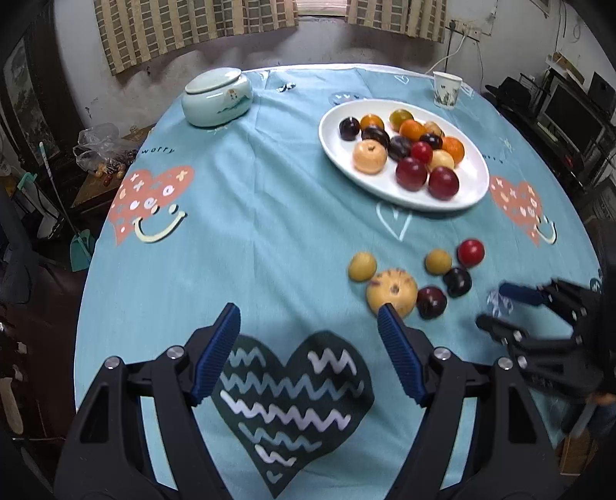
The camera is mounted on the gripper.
From the camera, how far is the surface at x=190, y=142? Measure in centimeters. Format: JSON
Answer:
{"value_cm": 33.4}
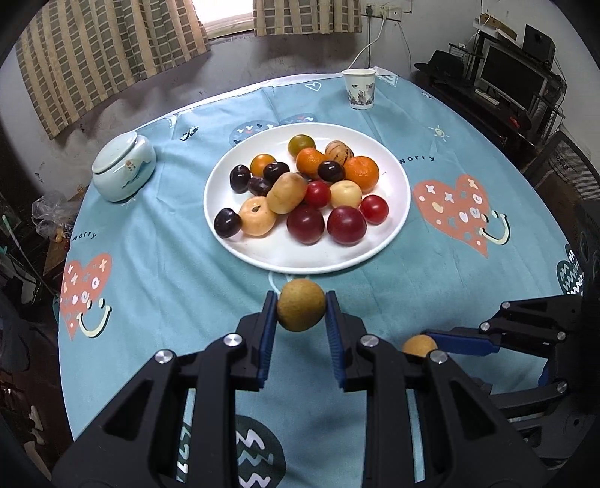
From the camera, how far is the surface at x=378, y=354? Measure in centimeters. Format: JSON
Answer:
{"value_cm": 6.9}
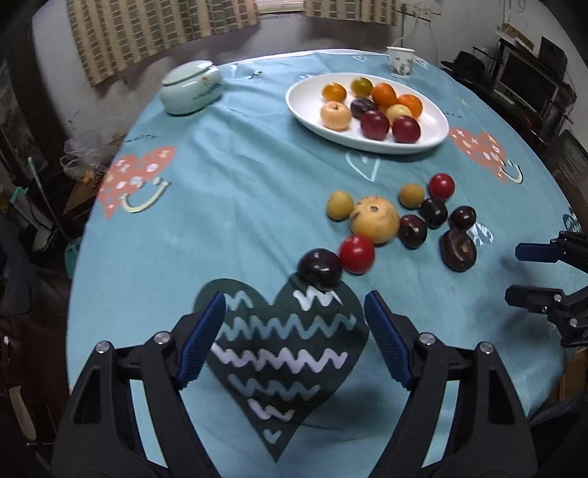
From the camera, how far is the surface at x=199, y=392? Measure in centimeters. Format: JSON
Answer:
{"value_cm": 13.4}
